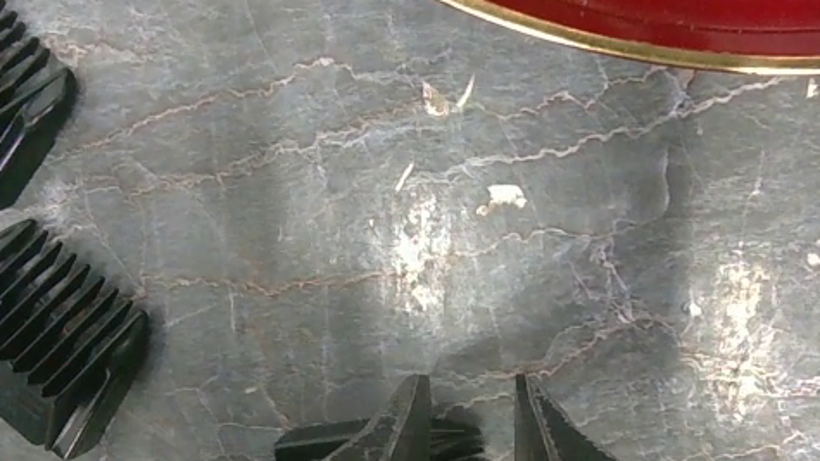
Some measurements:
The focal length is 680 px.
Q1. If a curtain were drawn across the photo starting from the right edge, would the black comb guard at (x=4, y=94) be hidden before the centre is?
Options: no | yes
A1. no

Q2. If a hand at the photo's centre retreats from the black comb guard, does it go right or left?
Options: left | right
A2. right

